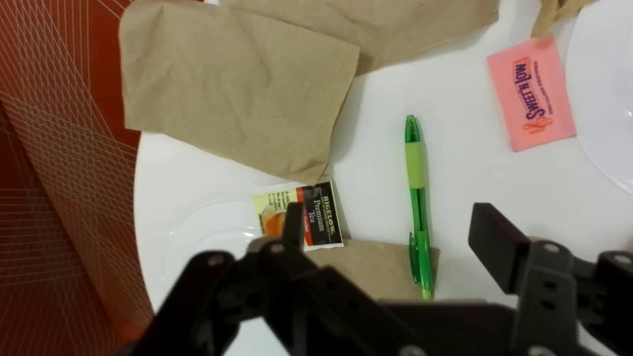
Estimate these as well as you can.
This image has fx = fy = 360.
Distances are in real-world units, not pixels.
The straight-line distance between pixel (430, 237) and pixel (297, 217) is 152 millimetres.
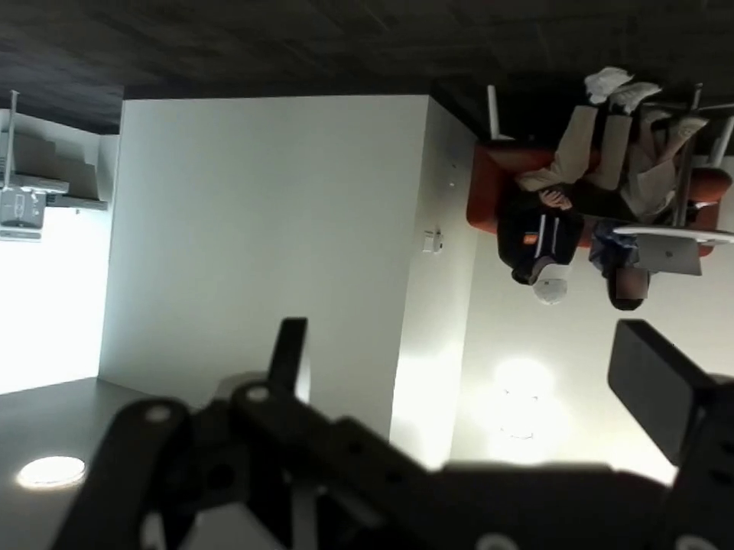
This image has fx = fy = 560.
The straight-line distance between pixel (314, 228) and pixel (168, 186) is 736 millimetres.
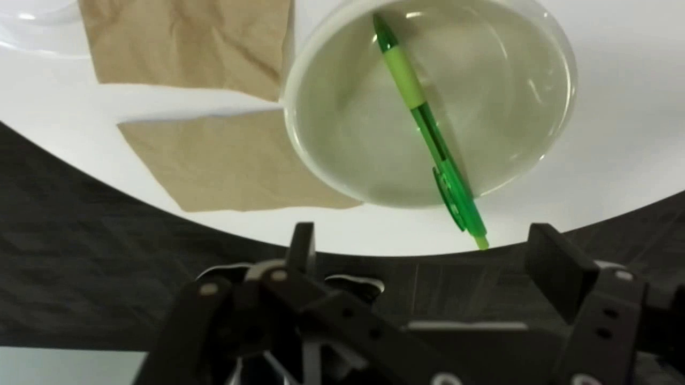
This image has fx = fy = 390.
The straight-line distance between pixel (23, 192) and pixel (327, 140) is 1445 millimetres.
